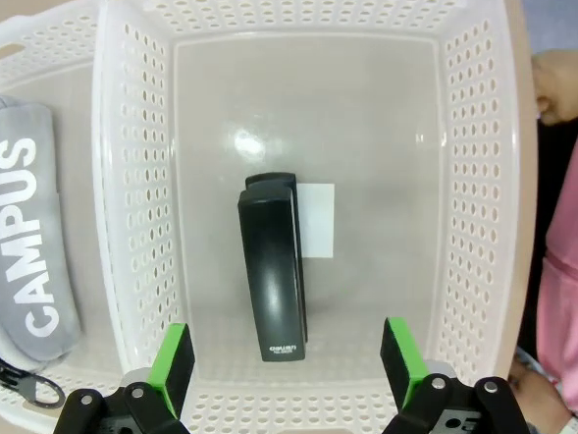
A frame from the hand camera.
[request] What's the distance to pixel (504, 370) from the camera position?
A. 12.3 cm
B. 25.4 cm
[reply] B
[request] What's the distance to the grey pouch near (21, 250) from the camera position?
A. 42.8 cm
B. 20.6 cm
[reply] B
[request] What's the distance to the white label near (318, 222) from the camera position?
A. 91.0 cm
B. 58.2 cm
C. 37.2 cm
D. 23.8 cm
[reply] D
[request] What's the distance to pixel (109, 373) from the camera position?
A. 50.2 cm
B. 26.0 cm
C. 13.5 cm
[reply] B
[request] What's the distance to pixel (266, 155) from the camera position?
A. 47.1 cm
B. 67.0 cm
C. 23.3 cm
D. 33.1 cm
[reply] C
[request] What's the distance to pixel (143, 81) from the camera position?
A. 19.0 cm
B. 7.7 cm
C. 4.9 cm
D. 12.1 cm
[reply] A
